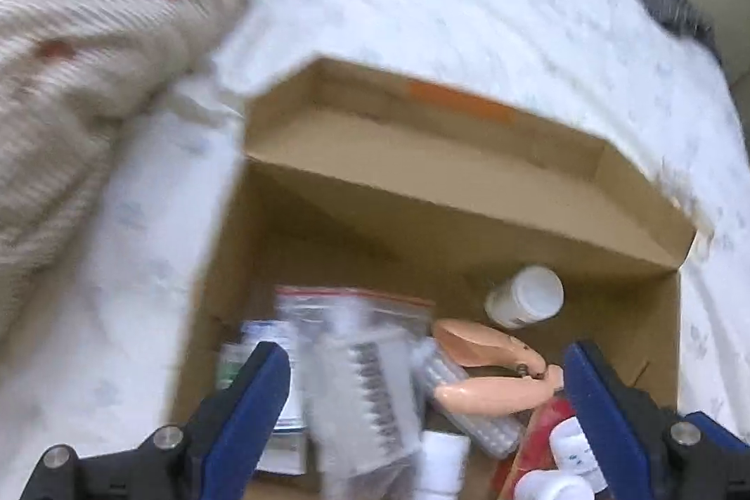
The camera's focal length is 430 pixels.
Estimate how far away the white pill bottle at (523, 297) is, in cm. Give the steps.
Real size ≈ 3.4 cm
Endpoints: (510, 278), (540, 321)
Size in the image = √((540 − 510)² + (321 − 278)²) = 52 px
Depth = focal length × real size / size in the image = 430 × 3.4 / 52 = 28.1 cm
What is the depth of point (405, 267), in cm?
31.4
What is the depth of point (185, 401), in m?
0.173
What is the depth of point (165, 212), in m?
0.288
